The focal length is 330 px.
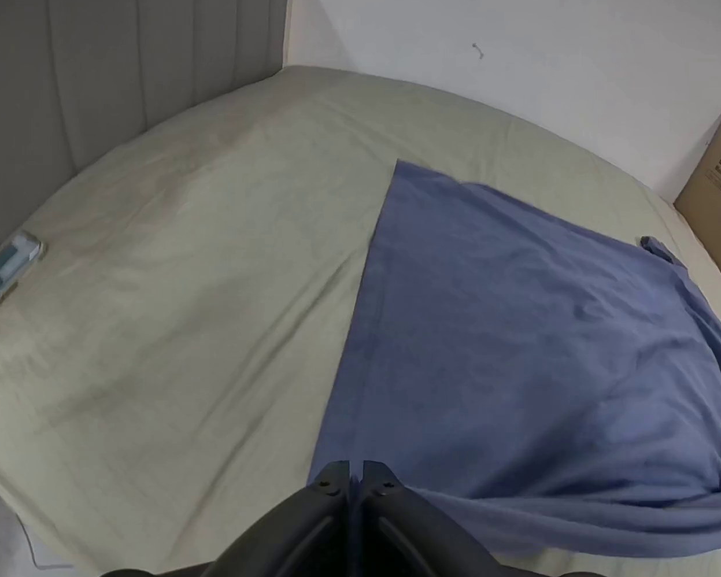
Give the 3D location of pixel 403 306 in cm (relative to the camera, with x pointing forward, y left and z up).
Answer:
(24.8, -3.3, -1.4)

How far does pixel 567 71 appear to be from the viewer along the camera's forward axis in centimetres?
74.3

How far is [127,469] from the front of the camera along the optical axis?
135 mm

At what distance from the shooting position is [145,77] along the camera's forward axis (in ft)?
1.324

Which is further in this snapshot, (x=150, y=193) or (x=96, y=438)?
(x=150, y=193)

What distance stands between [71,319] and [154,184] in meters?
0.201

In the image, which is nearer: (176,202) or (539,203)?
(176,202)

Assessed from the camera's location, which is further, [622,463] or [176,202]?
[176,202]

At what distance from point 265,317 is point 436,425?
0.136 meters

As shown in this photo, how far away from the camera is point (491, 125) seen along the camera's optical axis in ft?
2.297

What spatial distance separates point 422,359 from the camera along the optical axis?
0.704 feet

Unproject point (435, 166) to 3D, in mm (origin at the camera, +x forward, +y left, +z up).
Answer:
(446, -107, 177)

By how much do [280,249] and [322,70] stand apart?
0.875 meters

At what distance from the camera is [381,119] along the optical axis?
0.561m

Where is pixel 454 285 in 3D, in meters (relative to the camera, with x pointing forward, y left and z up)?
(0.273, -0.080, 0.003)

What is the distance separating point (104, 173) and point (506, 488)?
549 millimetres

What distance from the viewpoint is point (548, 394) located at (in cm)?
19.6

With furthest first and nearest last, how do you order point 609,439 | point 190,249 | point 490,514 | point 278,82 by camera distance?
point 278,82
point 190,249
point 609,439
point 490,514

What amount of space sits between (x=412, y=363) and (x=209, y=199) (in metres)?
0.263

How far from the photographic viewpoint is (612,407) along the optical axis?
18.7cm

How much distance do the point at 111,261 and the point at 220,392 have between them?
0.575 ft

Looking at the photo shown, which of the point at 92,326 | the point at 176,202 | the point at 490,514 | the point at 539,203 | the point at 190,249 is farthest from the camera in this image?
the point at 539,203

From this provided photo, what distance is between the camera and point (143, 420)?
0.157m
